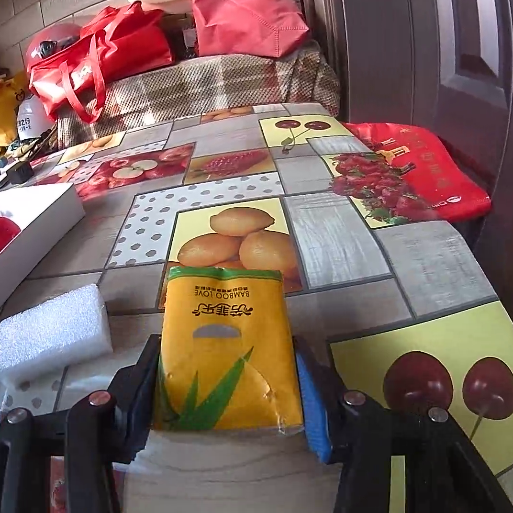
If the white foam block near (67, 330) is nudged a bit to the right in the camera view, does the horizontal gap between it and the yellow packet near (226, 364) shrink?

yes

Which way, right or left, should the view swing so the shot moves off the white foam block near (67, 330) and onto the yellow packet near (226, 364)?

right

